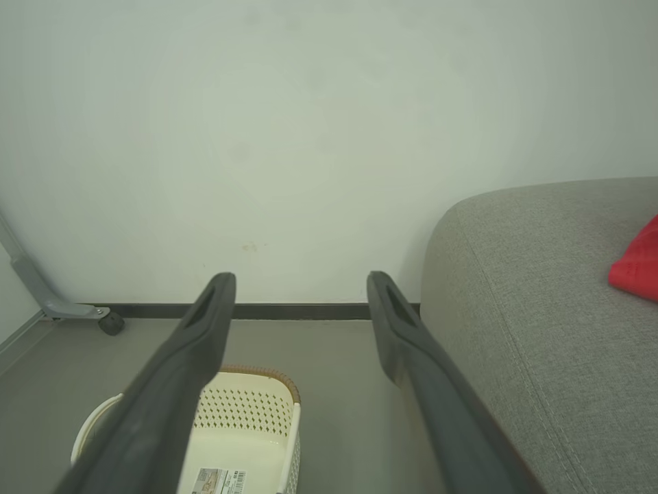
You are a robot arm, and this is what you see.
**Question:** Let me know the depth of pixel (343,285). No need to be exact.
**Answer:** Around 76cm

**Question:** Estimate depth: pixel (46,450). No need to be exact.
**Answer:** Around 59cm

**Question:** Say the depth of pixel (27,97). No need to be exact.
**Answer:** Around 64cm

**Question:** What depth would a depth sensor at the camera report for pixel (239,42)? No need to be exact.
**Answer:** Around 55cm

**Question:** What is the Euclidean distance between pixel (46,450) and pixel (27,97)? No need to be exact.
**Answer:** Around 70cm

